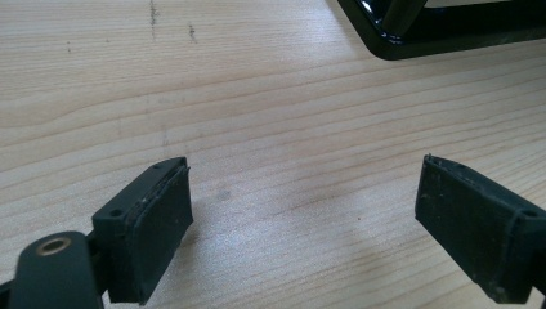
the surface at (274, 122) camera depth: 14.0 cm
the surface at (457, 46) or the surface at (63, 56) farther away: the surface at (457, 46)
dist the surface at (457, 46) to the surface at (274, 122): 13.6 cm
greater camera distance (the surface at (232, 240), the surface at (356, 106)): the surface at (356, 106)
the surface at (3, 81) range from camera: 13.3 cm
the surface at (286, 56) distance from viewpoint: 16.3 cm
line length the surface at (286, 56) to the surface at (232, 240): 10.8 cm
